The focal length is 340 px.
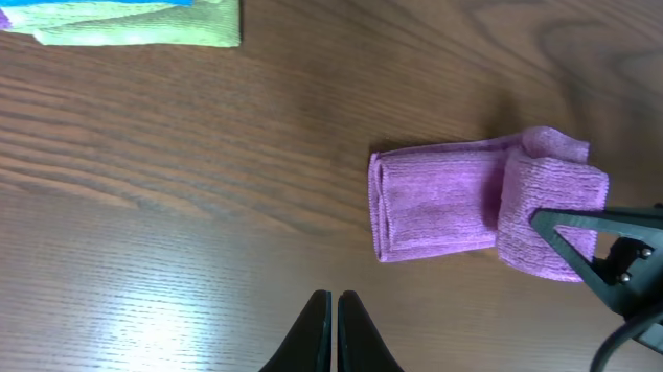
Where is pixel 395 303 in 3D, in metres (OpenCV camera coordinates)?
(0.062, 0.114, 0.327)

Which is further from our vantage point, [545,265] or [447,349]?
[447,349]

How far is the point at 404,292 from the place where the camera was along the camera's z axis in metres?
0.329

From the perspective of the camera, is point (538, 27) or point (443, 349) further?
point (538, 27)

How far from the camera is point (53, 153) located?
0.258 m

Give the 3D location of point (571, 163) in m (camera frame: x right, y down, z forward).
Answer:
(0.172, -0.016, 0.240)

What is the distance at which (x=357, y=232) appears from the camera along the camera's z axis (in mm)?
317

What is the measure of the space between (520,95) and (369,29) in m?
0.178

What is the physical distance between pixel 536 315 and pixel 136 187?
1.372ft

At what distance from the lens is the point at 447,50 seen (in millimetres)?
339

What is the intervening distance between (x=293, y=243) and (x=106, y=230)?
15.0 centimetres

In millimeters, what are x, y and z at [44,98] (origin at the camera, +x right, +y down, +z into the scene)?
(-218, -66, 257)

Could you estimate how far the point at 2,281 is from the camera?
25.2cm

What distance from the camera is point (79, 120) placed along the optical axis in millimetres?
262

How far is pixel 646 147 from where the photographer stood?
405mm

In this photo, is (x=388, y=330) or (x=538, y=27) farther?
(x=538, y=27)

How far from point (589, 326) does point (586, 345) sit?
2.2 centimetres

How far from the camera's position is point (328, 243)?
12.22 inches

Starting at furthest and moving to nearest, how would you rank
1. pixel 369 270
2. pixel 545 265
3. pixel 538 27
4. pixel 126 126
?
pixel 538 27, pixel 369 270, pixel 126 126, pixel 545 265

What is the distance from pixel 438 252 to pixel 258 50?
0.812 ft

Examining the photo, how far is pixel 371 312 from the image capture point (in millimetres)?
321

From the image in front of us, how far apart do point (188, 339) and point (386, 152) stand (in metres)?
0.236

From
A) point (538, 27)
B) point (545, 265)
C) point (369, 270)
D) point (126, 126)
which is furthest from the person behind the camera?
point (538, 27)
